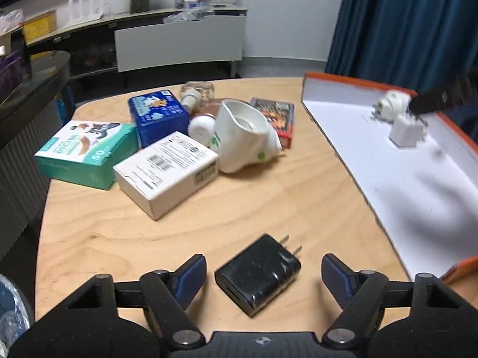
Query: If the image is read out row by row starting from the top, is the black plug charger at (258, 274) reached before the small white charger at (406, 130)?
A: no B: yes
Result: A
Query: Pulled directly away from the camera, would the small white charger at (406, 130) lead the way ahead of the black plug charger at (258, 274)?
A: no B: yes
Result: B
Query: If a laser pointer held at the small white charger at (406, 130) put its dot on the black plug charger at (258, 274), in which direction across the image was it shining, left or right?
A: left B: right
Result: A
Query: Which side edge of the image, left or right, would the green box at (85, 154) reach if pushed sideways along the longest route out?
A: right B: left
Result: A
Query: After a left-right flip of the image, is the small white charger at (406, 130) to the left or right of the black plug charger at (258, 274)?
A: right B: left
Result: B
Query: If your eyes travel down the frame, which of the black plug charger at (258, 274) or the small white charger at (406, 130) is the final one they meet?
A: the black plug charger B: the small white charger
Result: A
